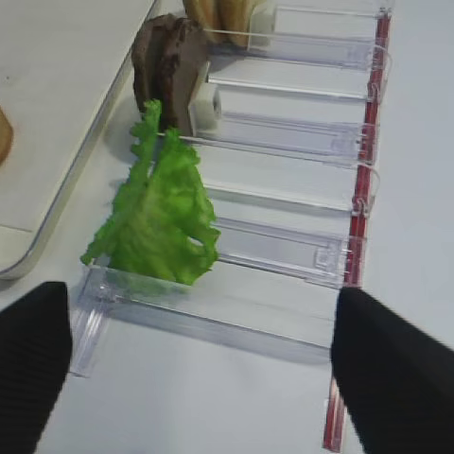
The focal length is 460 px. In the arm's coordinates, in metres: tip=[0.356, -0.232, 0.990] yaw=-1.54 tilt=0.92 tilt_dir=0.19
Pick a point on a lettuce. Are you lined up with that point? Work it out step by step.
Lettuce: at (159, 234)
Going straight down, the gripper lands at: (266, 407)
Error right in the image ≈ -0.058 m
Error up in the image ≈ 0.096 m
Image right, in the arm's axes = (cos(yaw), sin(yaw)) = (cos(-1.54), sin(-1.54)) = (0.031, -1.000)
Image up, in the arm's axes = (-sin(yaw), cos(yaw)) = (1.000, 0.031)
Move = error right × image right + error up × image up = -0.058 × (0.031, -1.000) + 0.096 × (1.000, 0.031) = (0.094, 0.061) m
New position = tip + move = (0.356, -0.232) + (0.094, 0.061) = (0.450, -0.171) m
Length of the move = √(0.094² + 0.061²) = 0.112 m
Lined up (within 0.02 m)? 0.112 ≥ 0.02, so no
